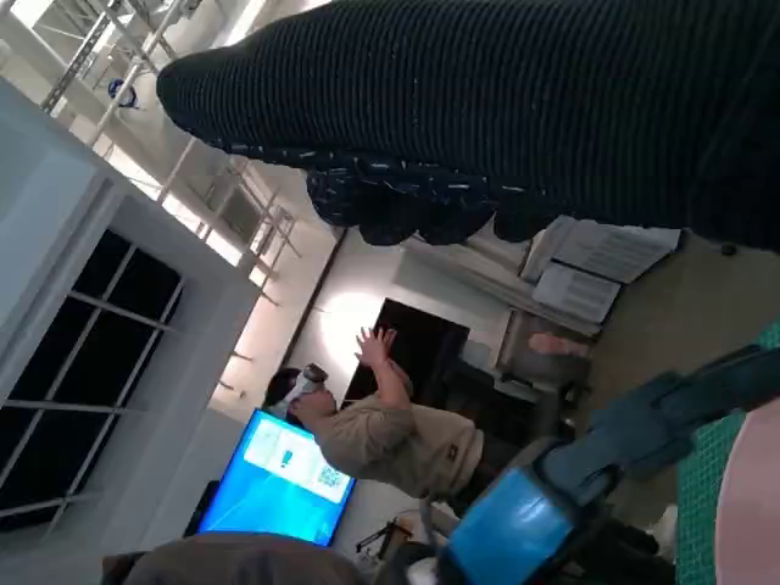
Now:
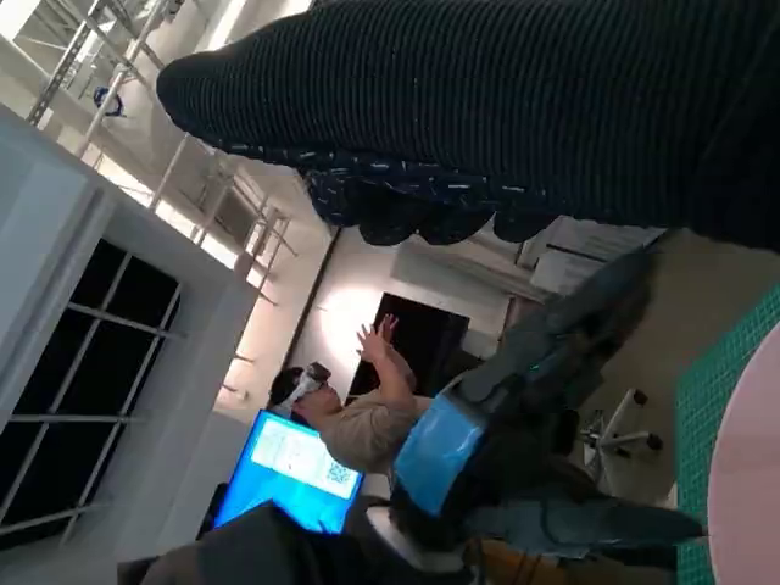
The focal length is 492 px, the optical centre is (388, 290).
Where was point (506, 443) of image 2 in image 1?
moved
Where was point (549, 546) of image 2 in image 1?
moved
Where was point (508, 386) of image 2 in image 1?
moved
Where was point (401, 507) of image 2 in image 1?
moved
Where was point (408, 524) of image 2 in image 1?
moved
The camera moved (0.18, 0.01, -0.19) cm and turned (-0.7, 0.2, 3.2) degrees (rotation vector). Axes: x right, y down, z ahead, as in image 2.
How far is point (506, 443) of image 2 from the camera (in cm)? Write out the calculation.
Same point in image 1: it moved, so can't triangulate
Depth ≈ 19.7 cm
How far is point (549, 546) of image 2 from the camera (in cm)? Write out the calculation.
Same point in image 1: it moved, so can't triangulate
Depth ≈ 17.5 cm
